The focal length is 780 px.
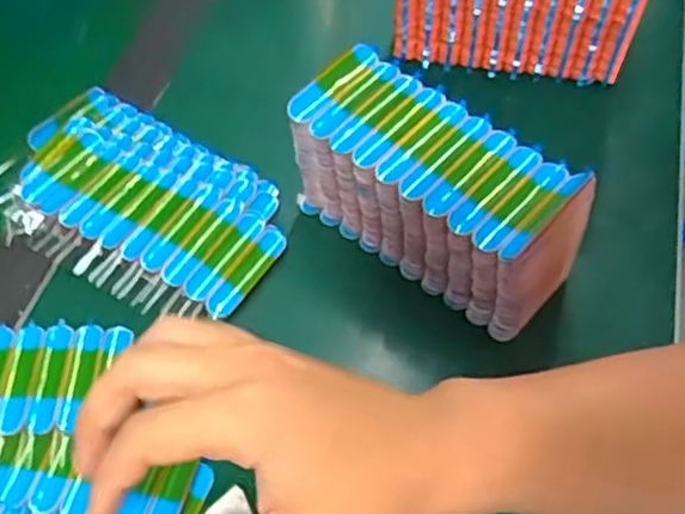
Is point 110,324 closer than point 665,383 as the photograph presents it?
No

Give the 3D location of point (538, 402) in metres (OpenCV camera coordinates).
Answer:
(0.081, 0.061, 0.321)

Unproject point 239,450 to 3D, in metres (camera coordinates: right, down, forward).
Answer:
(-0.037, 0.069, 0.275)

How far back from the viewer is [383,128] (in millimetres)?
408

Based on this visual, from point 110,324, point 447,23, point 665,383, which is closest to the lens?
point 665,383

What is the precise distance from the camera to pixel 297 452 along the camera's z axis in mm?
279

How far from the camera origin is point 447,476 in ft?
0.990

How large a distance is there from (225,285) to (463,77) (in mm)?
247

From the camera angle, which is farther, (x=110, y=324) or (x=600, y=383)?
(x=110, y=324)

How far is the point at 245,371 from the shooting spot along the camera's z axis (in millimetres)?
292

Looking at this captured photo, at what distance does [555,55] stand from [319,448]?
36.1 centimetres

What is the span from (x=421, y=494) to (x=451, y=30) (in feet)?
1.126

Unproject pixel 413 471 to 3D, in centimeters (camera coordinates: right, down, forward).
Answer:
(2.7, 8.3, 29.7)

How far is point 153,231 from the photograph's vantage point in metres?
0.440

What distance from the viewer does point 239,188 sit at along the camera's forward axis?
0.461 metres

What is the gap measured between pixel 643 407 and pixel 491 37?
0.303 m

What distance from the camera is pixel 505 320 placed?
0.411 m

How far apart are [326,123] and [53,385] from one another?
19.5 centimetres

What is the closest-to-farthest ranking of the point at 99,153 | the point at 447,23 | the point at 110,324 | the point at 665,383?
the point at 665,383
the point at 110,324
the point at 99,153
the point at 447,23

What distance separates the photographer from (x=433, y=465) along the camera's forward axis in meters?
0.300

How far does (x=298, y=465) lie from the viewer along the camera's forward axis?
0.279m

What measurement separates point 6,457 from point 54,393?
1.48 inches
